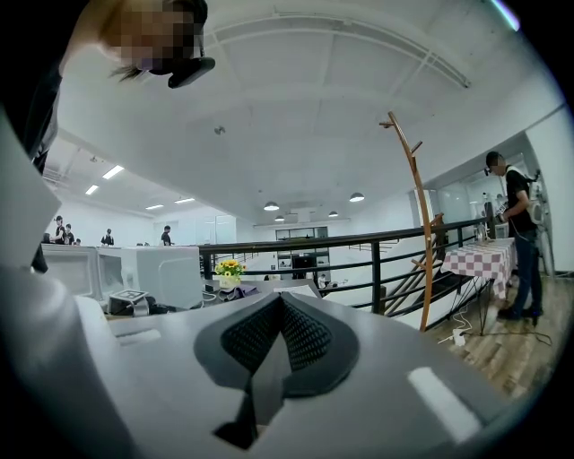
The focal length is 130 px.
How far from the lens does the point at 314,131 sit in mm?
2811

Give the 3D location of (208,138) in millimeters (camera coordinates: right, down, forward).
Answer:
(-1747, -2045, 2609)

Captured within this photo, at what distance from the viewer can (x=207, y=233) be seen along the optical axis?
4.843 metres

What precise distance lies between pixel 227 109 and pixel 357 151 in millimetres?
3507

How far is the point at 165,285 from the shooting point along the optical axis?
324 mm

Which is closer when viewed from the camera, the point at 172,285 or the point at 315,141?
the point at 172,285

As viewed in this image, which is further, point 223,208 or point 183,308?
point 223,208

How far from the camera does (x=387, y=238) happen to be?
948 mm

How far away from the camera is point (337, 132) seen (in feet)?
9.173

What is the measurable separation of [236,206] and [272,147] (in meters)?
2.540

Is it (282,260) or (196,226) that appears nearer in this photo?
(196,226)

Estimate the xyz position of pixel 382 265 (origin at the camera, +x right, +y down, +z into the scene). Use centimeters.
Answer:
(183.9, 74.3, 212.9)

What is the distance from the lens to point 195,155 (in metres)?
2.552

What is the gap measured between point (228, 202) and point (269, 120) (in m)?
2.767

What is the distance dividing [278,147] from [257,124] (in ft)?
2.835

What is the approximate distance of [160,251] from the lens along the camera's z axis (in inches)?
12.94

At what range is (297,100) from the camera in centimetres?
204.8

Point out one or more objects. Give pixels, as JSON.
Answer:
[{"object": "red-and-white checked tablecloth", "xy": [480, 258]}]
